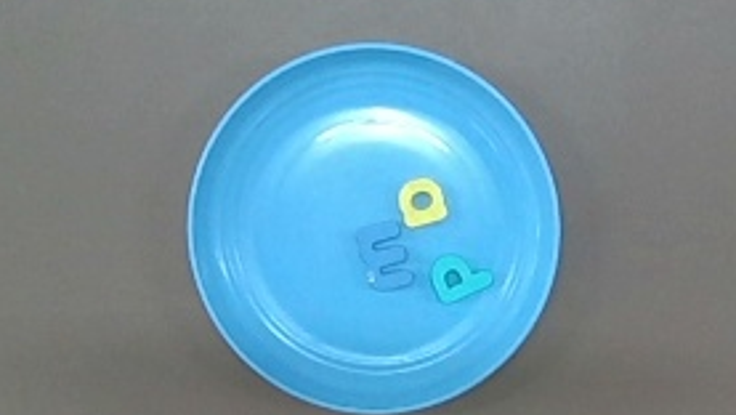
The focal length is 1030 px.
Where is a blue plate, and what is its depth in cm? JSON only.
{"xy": [373, 214], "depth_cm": 56.6}
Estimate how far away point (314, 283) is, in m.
0.571
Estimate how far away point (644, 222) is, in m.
0.575
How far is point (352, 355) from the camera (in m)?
0.578
